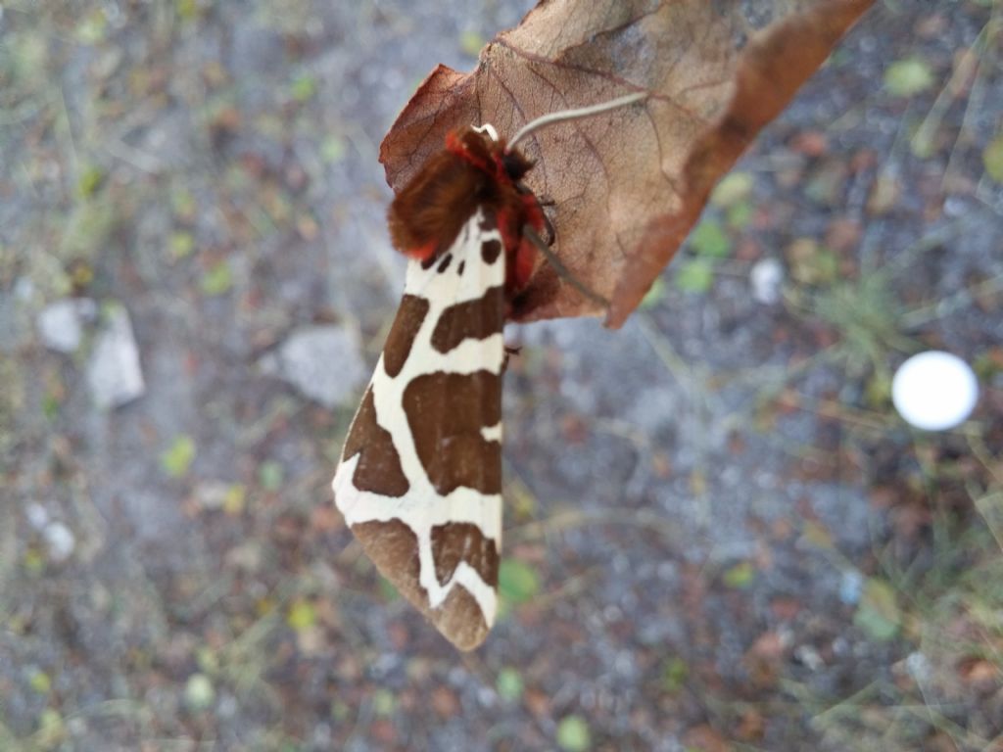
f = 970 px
How long is the moth near (x=445, y=384), in inches?
About 1.3 in
